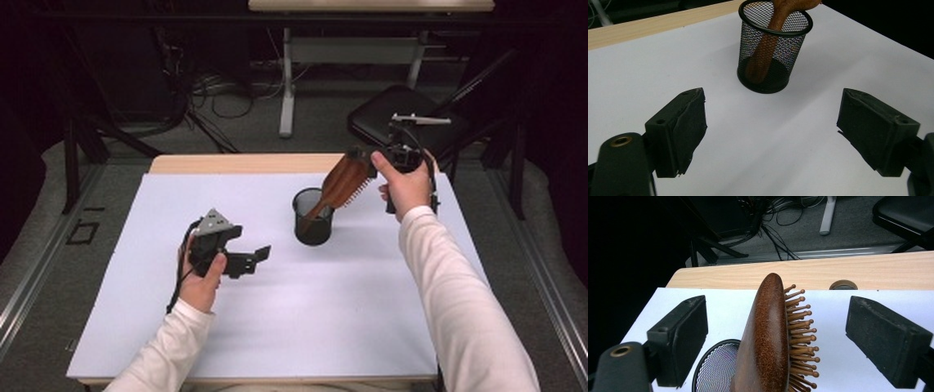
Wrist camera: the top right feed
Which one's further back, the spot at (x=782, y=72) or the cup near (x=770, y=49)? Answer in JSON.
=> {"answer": "spot at (x=782, y=72)"}
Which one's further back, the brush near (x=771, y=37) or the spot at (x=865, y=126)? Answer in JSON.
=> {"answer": "brush near (x=771, y=37)"}
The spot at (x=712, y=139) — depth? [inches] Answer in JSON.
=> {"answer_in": 8.0}
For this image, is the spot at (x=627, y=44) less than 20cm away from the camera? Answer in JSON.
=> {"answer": false}
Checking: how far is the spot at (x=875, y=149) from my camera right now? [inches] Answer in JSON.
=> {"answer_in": 3.0}
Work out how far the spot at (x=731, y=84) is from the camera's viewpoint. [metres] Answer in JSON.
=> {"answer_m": 0.262}
